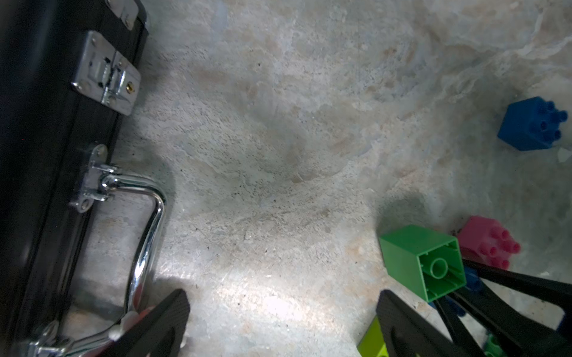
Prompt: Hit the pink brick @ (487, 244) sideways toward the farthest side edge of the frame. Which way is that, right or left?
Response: left

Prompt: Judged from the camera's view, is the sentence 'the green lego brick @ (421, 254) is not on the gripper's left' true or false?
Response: true

